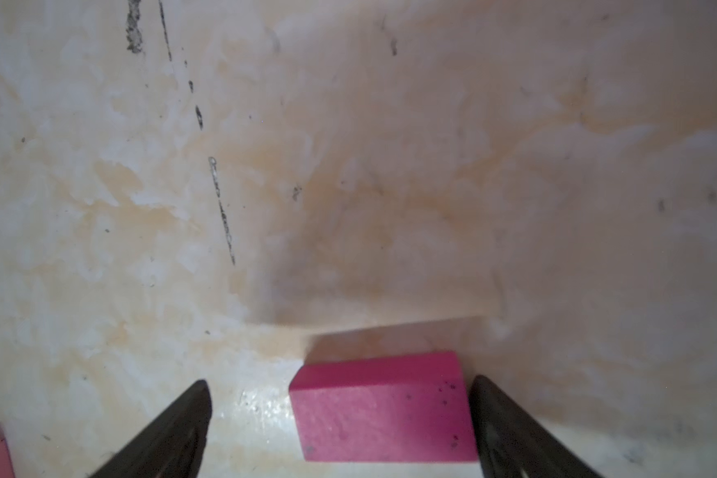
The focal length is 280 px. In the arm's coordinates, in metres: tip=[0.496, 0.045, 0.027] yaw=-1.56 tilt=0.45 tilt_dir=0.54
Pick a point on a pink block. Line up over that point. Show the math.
Pink block: pixel (385, 409)
Where the gripper would land: (336, 398)
Error right in the image ≈ 0.017 m
Error up in the image ≈ -0.001 m
Image right, in the arm's axes = (cos(yaw), sin(yaw)) = (cos(-1.56), sin(-1.56)) = (0.011, -1.000)
Image up, in the arm's axes = (-sin(yaw), cos(yaw)) = (1.000, 0.011)
Move = error right · image right + error up · image up = 0.017 · (0.011, -1.000) + (-0.001) · (1.000, 0.011) = (-0.001, -0.017) m
New position = tip + move = (0.496, 0.045) + (-0.001, -0.017) = (0.495, 0.028) m
Length of the move = √((-0.001)² + (-0.017)²) = 0.017 m
Lined up before the move (within 0.02 m)? 0.017 < 0.02, so yes
